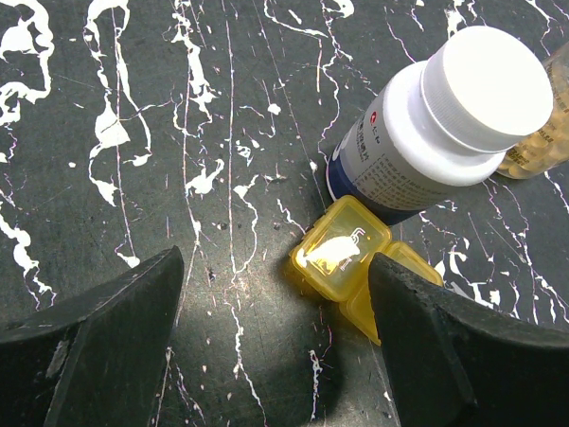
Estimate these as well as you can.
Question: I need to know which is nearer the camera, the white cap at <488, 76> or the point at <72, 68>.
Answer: The nearer one is the white cap at <488, 76>.

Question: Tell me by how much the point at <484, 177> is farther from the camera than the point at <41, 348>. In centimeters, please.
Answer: Just about 7 cm.

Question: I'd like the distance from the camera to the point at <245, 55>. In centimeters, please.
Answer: It's about 20 cm away.

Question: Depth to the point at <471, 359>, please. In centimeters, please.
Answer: Maybe 7 cm.

